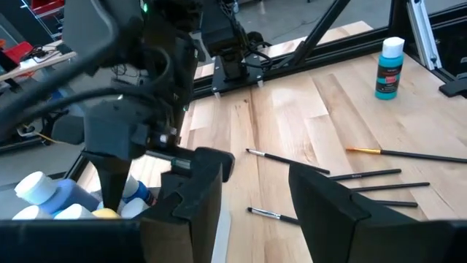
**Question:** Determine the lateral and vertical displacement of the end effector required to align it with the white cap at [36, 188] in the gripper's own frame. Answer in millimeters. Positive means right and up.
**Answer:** (-174, -53)

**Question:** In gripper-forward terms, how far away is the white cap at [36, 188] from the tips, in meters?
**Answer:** 0.069

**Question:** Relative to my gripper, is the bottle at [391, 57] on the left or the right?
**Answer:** right

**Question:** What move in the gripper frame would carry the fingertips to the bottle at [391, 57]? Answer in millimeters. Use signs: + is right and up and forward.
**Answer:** (228, 43, 282)

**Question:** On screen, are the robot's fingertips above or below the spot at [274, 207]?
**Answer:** above

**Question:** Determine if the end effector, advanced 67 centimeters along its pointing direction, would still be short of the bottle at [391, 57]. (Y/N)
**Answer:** N

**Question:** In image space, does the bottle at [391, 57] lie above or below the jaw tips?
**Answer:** above

